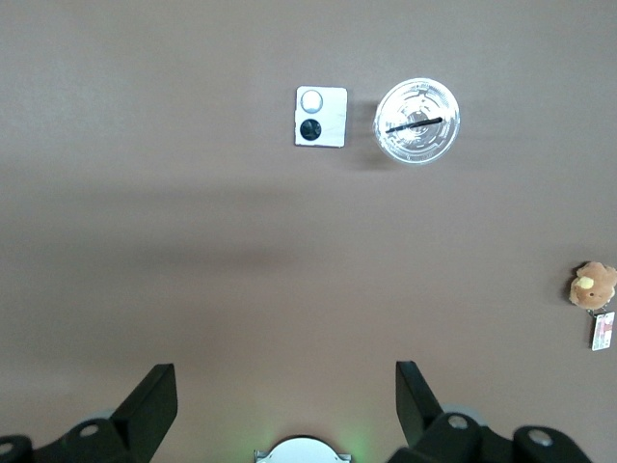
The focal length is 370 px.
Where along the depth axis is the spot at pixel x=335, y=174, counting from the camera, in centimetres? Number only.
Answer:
58.4
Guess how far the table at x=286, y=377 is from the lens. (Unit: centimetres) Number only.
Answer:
67.8
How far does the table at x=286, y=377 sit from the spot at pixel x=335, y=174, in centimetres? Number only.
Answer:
37.6
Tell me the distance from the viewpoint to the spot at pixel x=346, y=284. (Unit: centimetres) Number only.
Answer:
62.9
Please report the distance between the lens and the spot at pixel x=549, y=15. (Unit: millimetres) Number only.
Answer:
519
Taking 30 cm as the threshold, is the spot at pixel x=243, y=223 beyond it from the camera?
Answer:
Yes.
